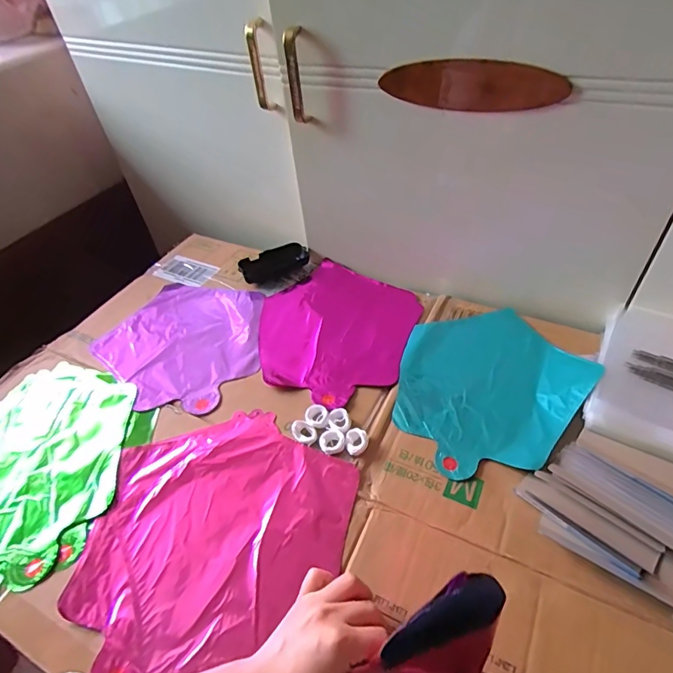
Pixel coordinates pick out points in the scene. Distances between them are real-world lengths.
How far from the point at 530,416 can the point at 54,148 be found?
1.223m

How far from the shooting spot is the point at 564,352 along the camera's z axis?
0.562 m

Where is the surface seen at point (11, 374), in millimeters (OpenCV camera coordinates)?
(-457, 54, 629)

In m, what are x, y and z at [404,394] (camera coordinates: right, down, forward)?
(0.081, 0.070, 0.538)

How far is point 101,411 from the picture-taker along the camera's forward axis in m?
0.552

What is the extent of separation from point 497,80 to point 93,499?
0.606 m

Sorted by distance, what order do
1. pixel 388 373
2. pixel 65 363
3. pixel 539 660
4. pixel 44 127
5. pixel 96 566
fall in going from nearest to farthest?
pixel 539 660, pixel 96 566, pixel 388 373, pixel 65 363, pixel 44 127

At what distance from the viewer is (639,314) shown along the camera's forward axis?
1.933 feet

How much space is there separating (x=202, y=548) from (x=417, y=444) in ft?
0.795

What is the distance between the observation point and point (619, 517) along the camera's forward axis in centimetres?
41.2

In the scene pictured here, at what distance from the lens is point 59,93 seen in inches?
39.52

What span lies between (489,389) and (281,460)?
0.260 meters

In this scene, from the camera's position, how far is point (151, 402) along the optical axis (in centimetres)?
56.0

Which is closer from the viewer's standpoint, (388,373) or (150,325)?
(388,373)

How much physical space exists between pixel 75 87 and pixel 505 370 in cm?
112.5

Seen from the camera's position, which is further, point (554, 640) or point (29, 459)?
point (29, 459)

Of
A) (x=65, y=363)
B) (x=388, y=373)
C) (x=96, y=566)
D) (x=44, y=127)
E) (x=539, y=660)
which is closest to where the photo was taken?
(x=539, y=660)

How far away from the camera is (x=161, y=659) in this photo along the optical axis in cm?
37.1

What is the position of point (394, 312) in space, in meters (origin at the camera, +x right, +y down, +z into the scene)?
(0.084, -0.034, 0.648)

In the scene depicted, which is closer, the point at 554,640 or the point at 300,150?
the point at 554,640

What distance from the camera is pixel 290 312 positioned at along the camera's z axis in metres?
0.662

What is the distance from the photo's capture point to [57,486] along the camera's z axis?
49.2 centimetres

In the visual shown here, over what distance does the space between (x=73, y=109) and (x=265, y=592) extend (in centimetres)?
116.9
